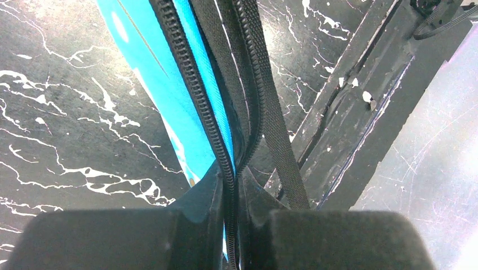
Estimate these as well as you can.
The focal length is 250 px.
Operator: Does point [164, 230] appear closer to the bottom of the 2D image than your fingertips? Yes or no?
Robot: Yes.
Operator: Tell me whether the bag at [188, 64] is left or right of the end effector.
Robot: Horizontally, the bag at [188, 64] is offset from the gripper to the left.
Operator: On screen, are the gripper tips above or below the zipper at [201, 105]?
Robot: The gripper tips appear below the zipper at [201, 105] in the photo.
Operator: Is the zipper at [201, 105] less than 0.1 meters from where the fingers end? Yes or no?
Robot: yes
